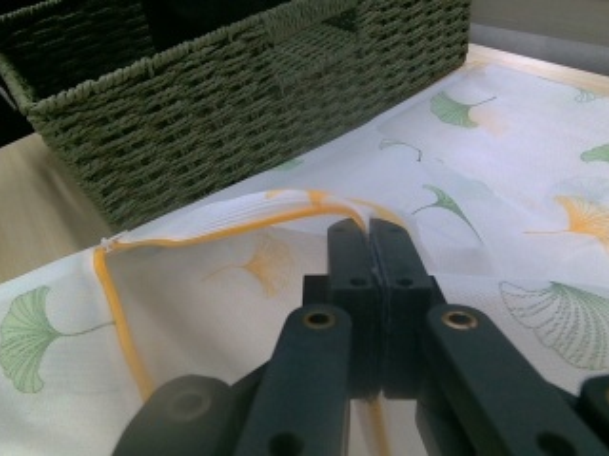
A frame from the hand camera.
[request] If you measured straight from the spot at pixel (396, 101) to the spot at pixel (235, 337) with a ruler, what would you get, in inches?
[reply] 10.4
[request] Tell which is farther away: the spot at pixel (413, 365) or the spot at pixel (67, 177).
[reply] spot at pixel (67, 177)
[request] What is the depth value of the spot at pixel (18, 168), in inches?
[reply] 17.2
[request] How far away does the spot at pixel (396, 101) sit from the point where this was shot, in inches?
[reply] 15.0
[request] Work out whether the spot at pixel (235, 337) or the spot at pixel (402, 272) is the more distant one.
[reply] spot at pixel (235, 337)
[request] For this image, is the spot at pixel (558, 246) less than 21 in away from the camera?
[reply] Yes
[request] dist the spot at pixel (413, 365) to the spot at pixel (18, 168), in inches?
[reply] 19.0
